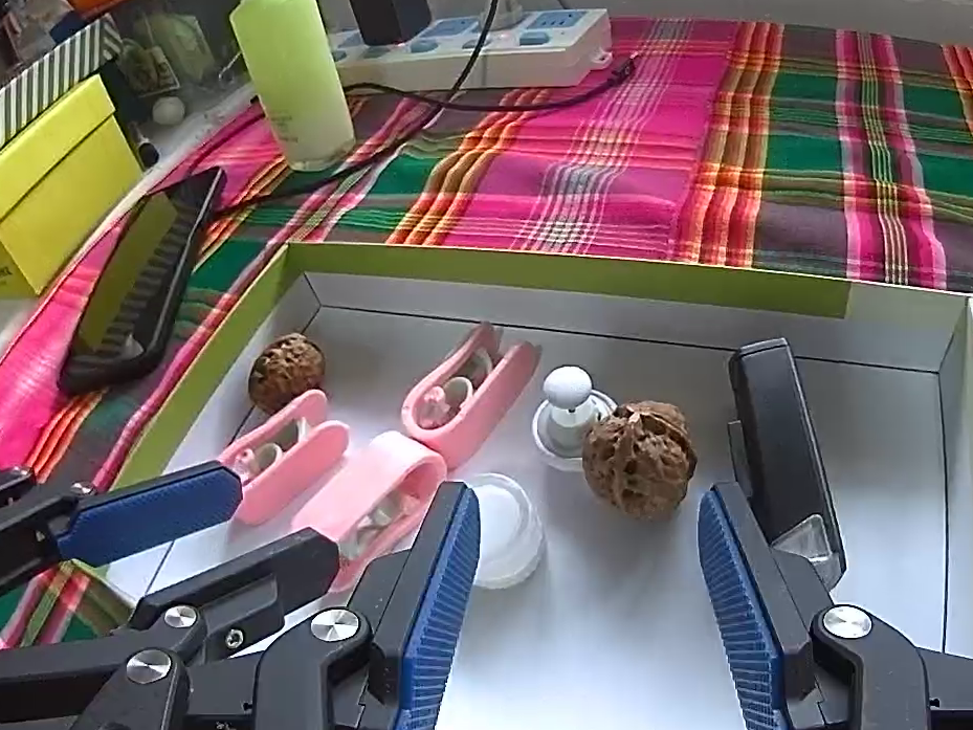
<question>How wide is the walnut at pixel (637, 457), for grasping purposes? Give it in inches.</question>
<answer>Around 1.1 in, I'd say.</answer>
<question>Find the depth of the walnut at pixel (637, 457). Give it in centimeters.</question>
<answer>15.2 cm or so.</answer>
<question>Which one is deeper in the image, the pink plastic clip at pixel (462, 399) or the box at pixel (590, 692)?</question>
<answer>I think the pink plastic clip.</answer>
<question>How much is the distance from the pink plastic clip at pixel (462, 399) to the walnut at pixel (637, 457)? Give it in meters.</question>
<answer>About 0.068 m, straight-line.</answer>
